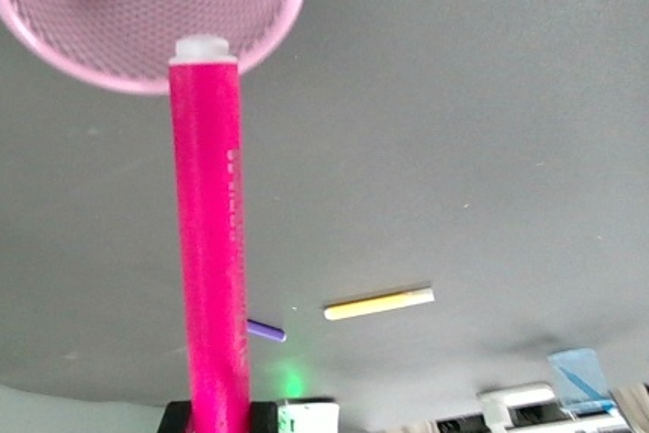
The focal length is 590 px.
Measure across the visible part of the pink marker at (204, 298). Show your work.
True size ≈ 1.4 cm
Edges: (184, 300), (243, 296)
Apparent size = √((243 - 184)² + (300 - 296)²) = 59 px
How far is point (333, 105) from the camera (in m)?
0.37
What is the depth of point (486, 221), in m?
0.54
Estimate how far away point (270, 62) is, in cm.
33.3
